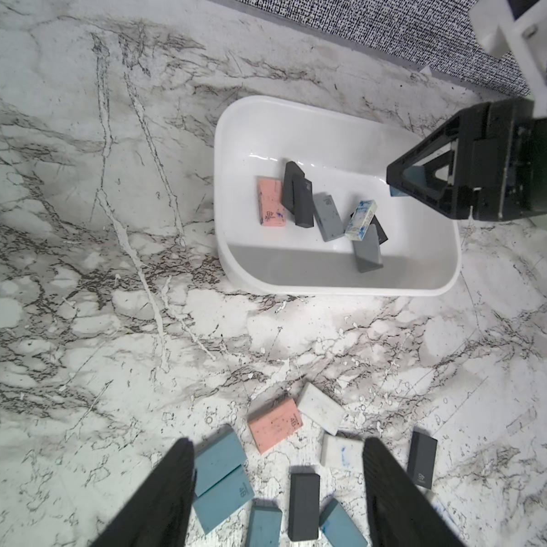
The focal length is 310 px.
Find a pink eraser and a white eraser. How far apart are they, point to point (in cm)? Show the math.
Pink eraser: pixel (270, 428), depth ~ 25.6 cm
White eraser: pixel (316, 405), depth ~ 27.3 cm
Gap in the image plane ~ 4.2 cm
Depth gap = 27.3 - 25.6 = 1.7 cm
Distance = sqrt(gap in the image plane**2 + depth gap**2) = sqrt(4.2**2 + 1.7**2) = 4.5 cm
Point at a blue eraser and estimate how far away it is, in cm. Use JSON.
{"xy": [231, 492], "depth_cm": 23.7}
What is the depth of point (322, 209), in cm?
31.8
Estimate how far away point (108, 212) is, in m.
0.256
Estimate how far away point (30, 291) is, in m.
0.226
